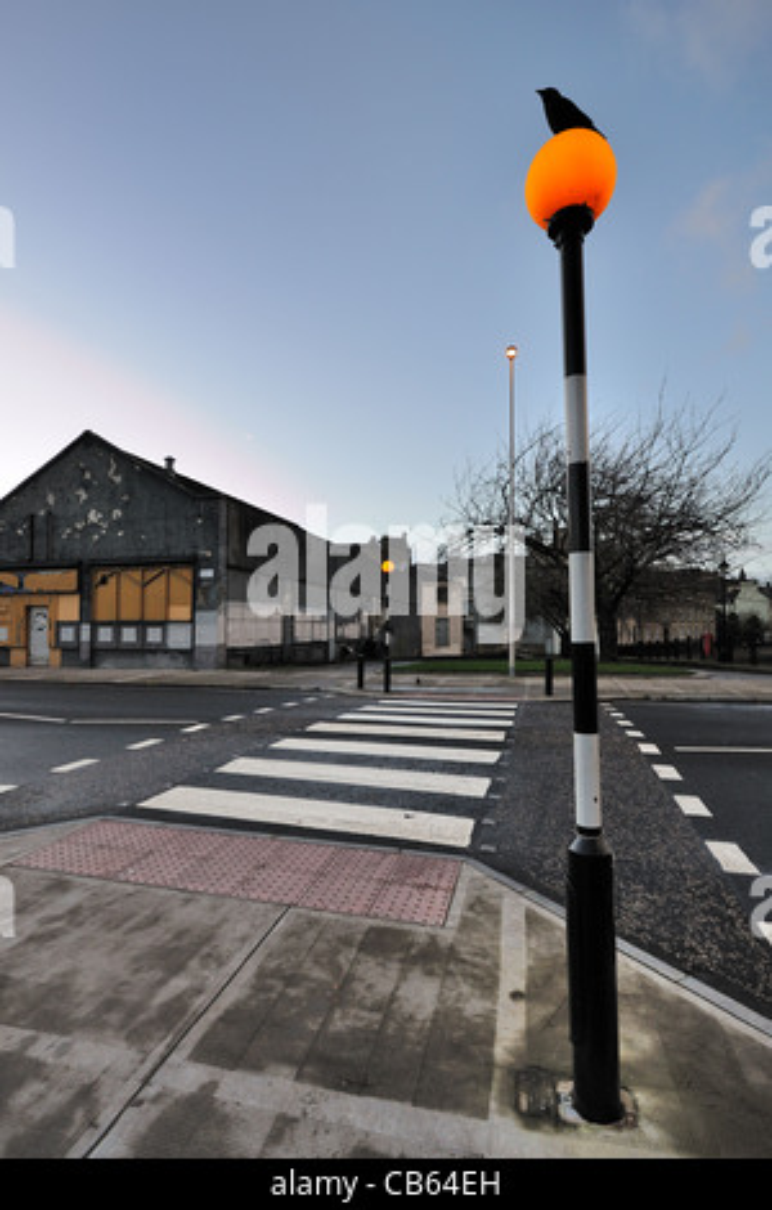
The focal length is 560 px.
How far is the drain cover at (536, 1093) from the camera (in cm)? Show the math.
Edges: (535, 1066), (535, 1120)
Actual size ≈ 20.1 cm
Size in the image = 1120 - 1066 = 54 px
Distance from the camera = focal length * actual size / size in the image = 560 * 20.1 / 54 = 208.4 cm
